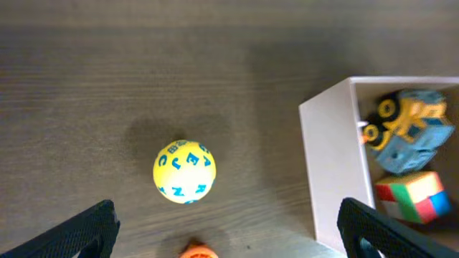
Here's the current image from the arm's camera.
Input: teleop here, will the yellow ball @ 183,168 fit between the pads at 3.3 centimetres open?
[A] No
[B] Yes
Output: A
